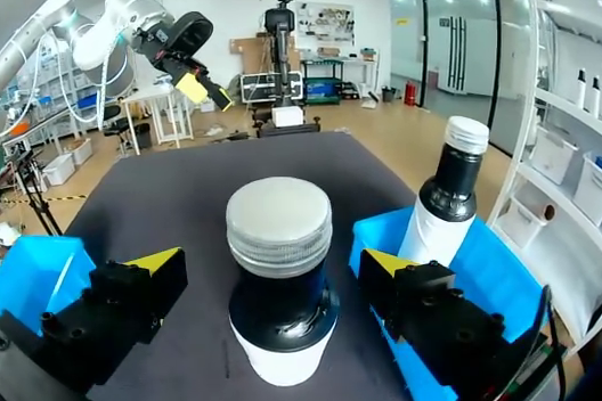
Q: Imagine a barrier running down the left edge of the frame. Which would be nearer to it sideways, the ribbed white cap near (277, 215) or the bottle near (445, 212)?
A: the ribbed white cap
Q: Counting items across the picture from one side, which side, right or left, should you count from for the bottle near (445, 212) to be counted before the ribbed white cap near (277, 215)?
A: right
